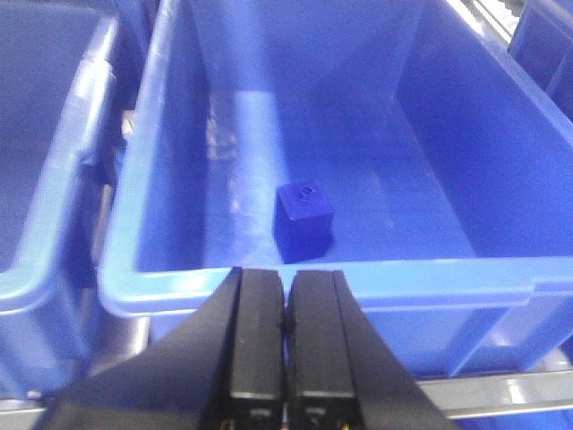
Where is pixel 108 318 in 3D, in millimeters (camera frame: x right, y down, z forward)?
(-137, 100, 362)

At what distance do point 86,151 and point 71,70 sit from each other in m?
0.23

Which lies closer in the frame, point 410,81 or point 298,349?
point 298,349

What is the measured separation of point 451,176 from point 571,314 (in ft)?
0.77

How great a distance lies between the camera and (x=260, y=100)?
65.7 cm

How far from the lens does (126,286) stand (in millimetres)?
232

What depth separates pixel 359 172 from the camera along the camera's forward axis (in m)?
0.56

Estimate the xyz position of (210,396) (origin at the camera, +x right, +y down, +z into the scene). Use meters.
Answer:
(-0.010, 0.029, 0.064)

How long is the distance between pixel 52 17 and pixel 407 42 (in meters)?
0.45

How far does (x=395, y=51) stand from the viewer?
2.096 feet

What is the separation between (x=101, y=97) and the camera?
361 millimetres

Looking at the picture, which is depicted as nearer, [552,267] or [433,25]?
[552,267]

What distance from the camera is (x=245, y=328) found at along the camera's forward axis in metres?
0.09

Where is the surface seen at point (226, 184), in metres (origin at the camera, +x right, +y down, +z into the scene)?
(-0.060, -0.012, 0.524)

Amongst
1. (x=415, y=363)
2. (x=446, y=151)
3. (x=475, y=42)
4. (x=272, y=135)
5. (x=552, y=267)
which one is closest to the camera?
(x=552, y=267)

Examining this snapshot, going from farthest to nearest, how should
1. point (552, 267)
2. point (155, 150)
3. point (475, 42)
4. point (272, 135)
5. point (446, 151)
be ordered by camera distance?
point (272, 135) > point (446, 151) > point (475, 42) > point (155, 150) > point (552, 267)

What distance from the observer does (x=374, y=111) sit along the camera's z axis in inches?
25.77

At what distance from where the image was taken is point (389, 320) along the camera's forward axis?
278 millimetres

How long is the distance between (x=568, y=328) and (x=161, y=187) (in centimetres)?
31.3

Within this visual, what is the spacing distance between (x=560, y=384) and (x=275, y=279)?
1.210 ft

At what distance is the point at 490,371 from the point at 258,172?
12.51 inches

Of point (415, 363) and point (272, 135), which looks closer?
point (415, 363)

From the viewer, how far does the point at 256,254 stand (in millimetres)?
447
